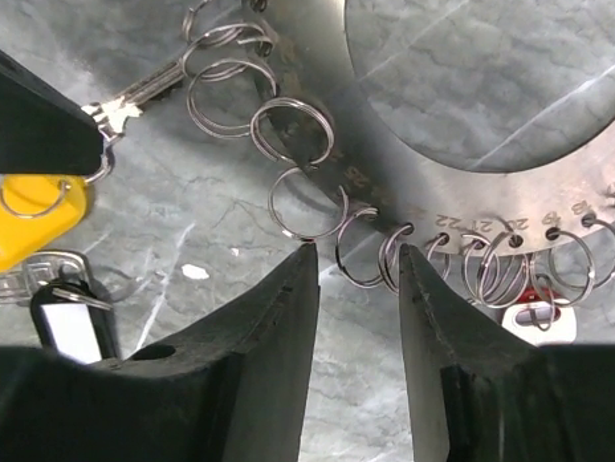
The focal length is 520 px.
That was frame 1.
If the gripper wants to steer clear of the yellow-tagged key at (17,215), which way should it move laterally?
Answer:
Right
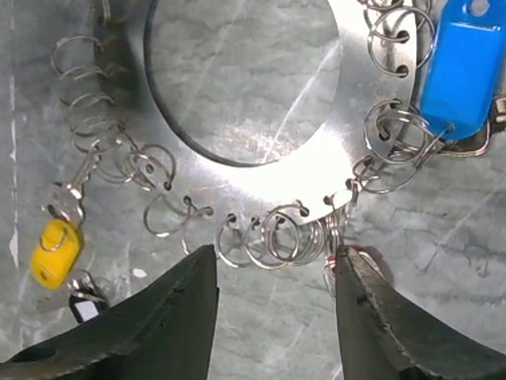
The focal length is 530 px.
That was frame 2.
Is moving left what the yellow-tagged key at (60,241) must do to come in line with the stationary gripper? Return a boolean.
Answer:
False
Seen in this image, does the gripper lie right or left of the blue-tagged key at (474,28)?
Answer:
Left
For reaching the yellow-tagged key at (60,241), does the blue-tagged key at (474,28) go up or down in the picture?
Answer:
Down
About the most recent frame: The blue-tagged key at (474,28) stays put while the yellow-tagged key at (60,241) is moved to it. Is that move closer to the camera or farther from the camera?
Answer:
Closer
